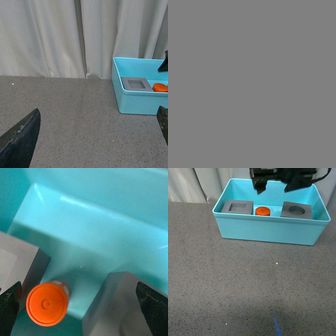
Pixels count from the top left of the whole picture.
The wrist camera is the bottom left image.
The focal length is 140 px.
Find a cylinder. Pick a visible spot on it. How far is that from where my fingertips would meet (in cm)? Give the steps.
Where the fingertips would meet: pixel (75, 285), depth ~ 10.0 cm
Cylinder: pixel (47, 303), depth ~ 14.8 cm
Ahead = object depth - fingertip depth = 14.8 - 10.0 = 4.8 cm
Right of the fingertips ~ -2.6 cm
Down from the fingertips ~ 3.1 cm
Total distance = sqrt(ahead**2 + right**2 + down**2) = sqrt(4.8**2 + (-2.6)**2 + 3.1**2) = 6.3 cm
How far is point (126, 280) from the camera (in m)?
0.148
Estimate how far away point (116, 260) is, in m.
0.228
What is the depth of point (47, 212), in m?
0.251
